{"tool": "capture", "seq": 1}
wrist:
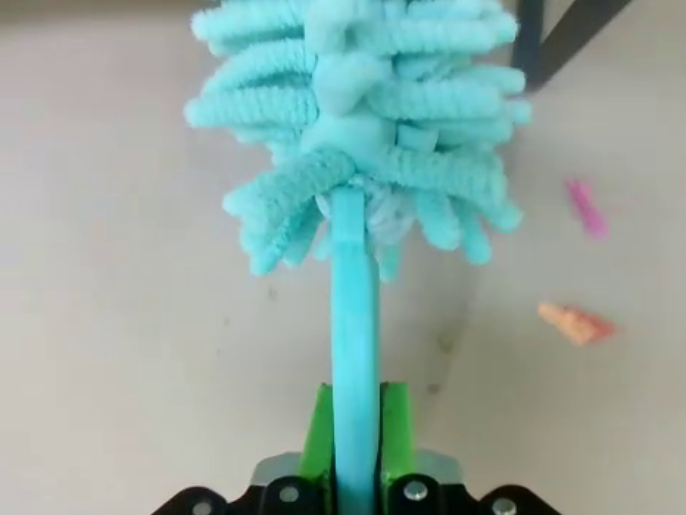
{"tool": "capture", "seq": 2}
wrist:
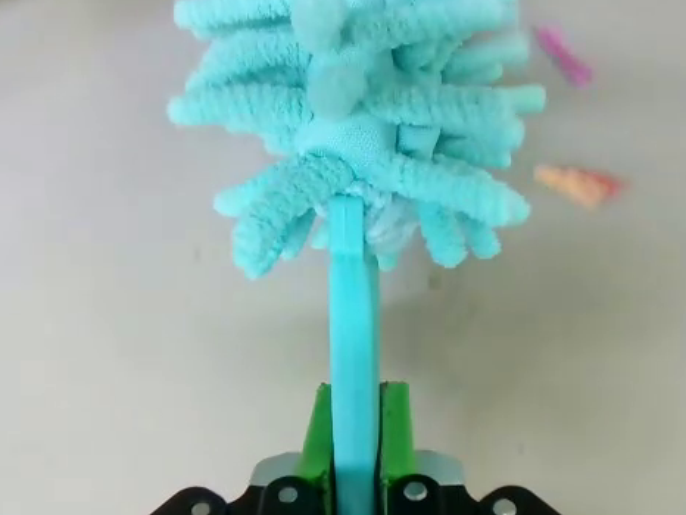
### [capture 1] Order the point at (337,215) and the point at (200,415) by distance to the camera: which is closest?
The point at (337,215) is nearer the lens.

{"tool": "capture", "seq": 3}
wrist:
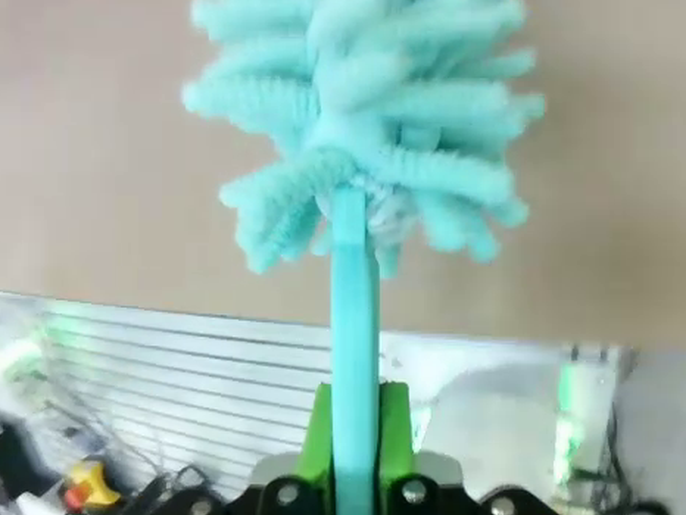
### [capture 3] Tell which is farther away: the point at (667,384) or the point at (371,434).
The point at (667,384) lies farther out.

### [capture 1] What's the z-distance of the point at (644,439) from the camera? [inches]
Around 8.5 inches.

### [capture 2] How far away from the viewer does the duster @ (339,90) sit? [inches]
It's about 3.7 inches away.

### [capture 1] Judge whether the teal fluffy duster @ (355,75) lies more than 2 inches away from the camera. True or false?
true

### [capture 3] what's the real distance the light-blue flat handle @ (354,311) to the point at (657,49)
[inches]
Best guess: 10.8 inches.

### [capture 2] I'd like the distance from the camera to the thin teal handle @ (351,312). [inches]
Looks like 4.2 inches.

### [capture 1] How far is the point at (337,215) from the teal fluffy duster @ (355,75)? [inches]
About 1.1 inches.

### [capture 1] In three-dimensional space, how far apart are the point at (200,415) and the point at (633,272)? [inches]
8.3 inches or so.

